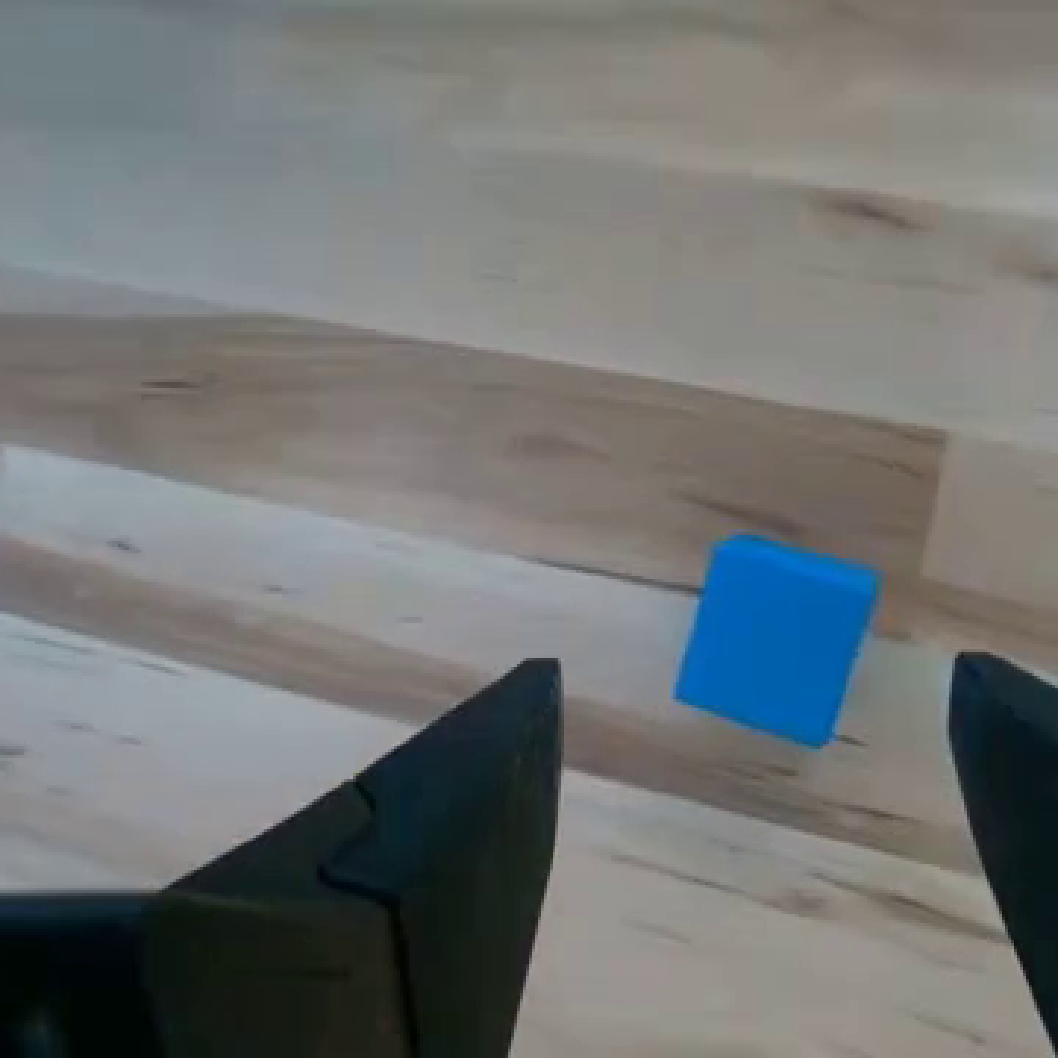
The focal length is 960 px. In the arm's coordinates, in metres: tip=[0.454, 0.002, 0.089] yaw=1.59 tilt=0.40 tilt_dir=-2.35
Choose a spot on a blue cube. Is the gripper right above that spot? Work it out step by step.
Blue cube: pixel (786, 606)
Going straight down, the gripper lands at: (835, 611)
Error right in the picture ~ -0.008 m
Error up in the picture ~ 0.001 m
Picture right, in the arm's axes = (cos(yaw), sin(yaw)) = (cos(1.59), sin(1.59)) = (-0.019, 1.000)
Picture up, in the arm's axes = (-sin(yaw), cos(yaw)) = (-1.000, -0.019)
Move = error right * picture right + error up * picture up = -0.008 * (-0.019, 1.000) + 0.001 * (-1.000, -0.019) = (-0.001, -0.008) m
Target = tip + move = (0.454, 0.002) + (-0.001, -0.008) = (0.453, -0.006) m
Distance to move = sqrt((-0.001)**2 + (-0.008)**2) = 0.008 m
Lined up (within 0.02 m)? 0.008 < 0.02, so yes
